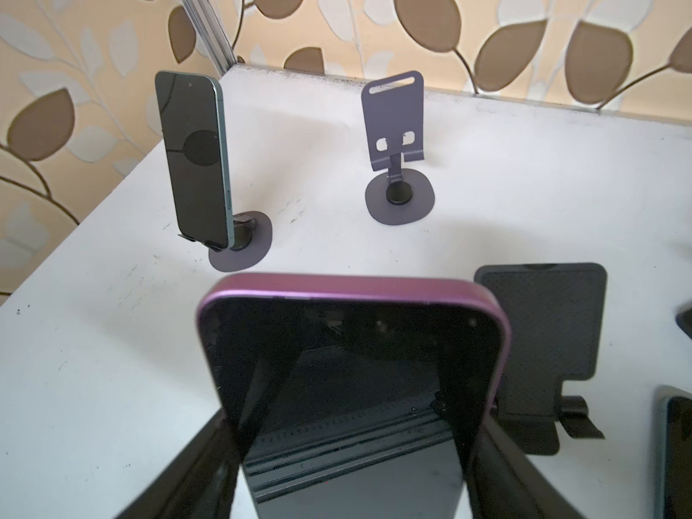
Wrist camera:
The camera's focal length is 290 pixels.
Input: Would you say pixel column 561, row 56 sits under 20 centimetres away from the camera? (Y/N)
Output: N
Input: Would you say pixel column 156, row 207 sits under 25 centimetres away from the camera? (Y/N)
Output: N
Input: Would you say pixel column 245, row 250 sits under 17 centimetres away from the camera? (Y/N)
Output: N
